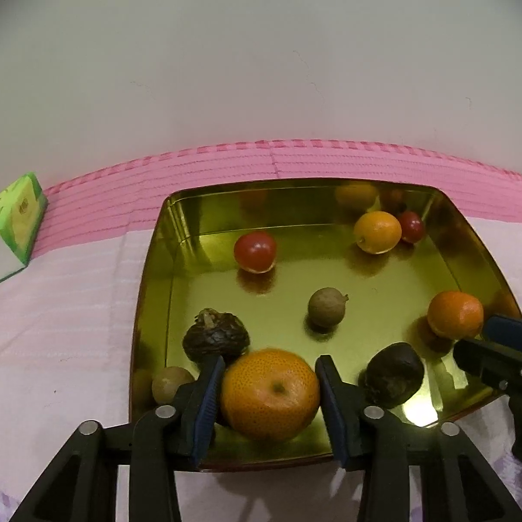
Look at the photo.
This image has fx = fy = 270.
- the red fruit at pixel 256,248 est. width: 0.03 m
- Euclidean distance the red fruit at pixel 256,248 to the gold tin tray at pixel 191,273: 0.06 m
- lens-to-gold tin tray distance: 0.20 m
